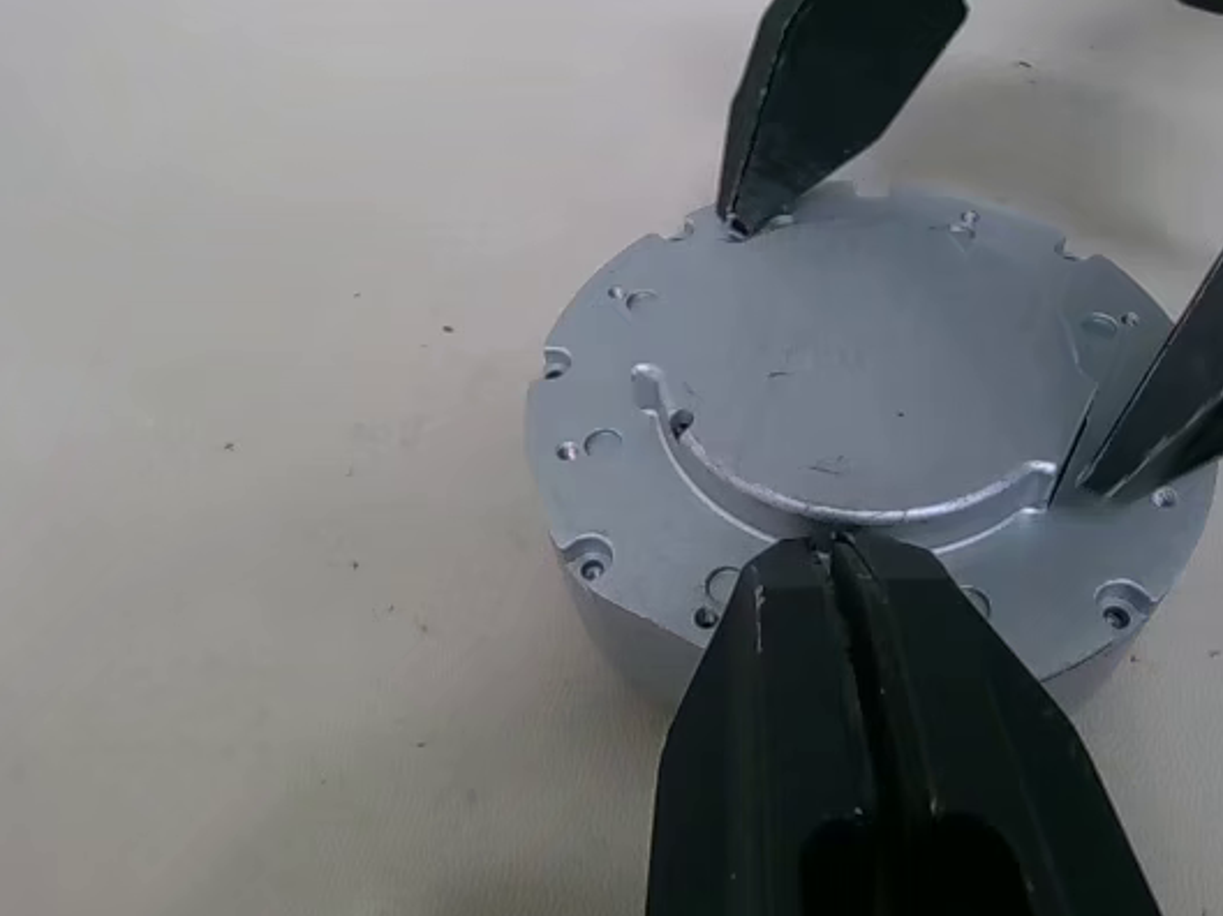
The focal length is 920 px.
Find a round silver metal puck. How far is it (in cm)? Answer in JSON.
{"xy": [886, 364], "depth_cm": 12.0}
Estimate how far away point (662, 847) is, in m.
0.062
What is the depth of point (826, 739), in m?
0.064
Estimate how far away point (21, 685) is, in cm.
12.4
